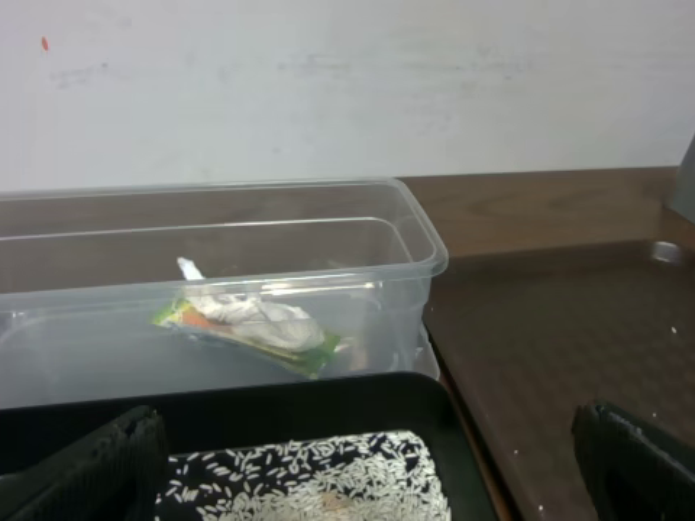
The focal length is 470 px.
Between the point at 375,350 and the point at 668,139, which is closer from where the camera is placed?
the point at 375,350

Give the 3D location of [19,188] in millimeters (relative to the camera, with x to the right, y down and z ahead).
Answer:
(-381, -83, 559)

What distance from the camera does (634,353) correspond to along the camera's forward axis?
1.110ft

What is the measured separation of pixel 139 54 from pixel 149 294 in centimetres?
37.9

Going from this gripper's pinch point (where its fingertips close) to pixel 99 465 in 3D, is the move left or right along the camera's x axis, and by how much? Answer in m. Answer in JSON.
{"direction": "left", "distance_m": 0.043}

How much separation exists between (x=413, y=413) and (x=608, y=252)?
30.0 cm

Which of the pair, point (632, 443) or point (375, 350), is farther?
point (375, 350)

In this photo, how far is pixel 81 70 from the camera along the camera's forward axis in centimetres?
50.6

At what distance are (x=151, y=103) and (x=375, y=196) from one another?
0.324 m

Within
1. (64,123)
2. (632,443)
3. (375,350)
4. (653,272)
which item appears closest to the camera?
(632,443)

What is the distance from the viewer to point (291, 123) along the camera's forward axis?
56.6 cm

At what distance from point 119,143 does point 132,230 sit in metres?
0.253

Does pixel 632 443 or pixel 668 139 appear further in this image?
pixel 668 139

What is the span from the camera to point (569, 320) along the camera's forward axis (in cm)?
37.1

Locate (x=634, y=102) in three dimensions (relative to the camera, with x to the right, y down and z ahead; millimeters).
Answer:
(390, -215, 618)

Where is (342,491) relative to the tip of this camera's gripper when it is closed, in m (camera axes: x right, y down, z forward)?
(-0.006, 0.089, 0.154)

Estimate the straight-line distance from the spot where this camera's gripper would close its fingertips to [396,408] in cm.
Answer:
18.8

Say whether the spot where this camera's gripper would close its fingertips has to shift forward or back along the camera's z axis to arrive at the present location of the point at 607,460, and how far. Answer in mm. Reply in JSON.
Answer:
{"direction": "back", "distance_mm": 19}

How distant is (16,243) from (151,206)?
9.6 cm

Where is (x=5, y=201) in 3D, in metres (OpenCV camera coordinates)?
(-0.232, -0.040, 0.326)

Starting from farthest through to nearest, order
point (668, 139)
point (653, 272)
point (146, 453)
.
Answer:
point (668, 139), point (653, 272), point (146, 453)

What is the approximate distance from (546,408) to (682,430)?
8.3 cm

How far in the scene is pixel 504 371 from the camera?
0.325 metres

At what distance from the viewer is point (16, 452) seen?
25.3cm

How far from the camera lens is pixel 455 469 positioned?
246 mm

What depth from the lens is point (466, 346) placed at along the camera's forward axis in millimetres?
347

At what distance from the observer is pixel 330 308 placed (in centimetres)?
26.2
